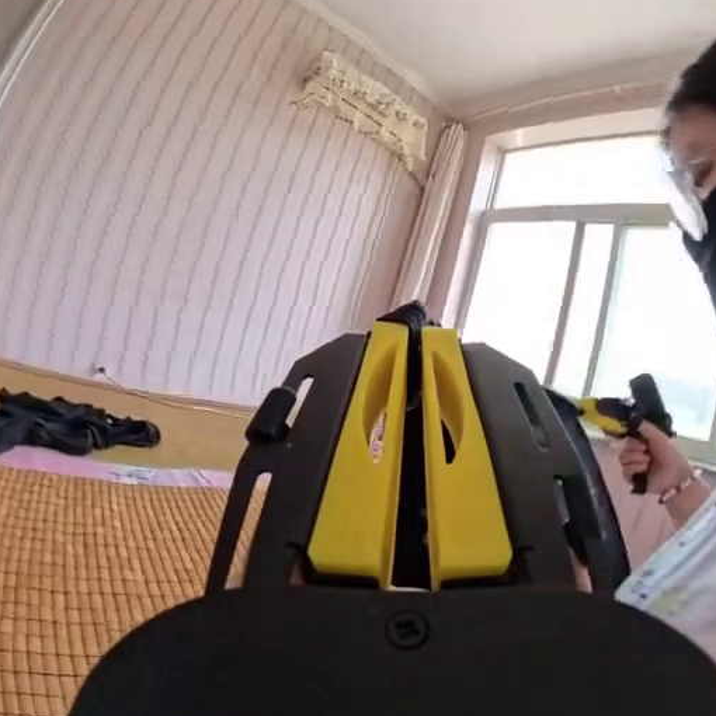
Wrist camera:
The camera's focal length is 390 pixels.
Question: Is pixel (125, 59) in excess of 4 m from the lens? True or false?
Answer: false

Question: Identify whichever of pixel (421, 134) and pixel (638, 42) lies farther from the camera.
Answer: pixel (421, 134)

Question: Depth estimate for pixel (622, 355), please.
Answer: 1.91 m

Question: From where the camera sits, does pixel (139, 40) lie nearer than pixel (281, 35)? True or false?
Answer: true

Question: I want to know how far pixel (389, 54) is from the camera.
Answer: 2.29 m

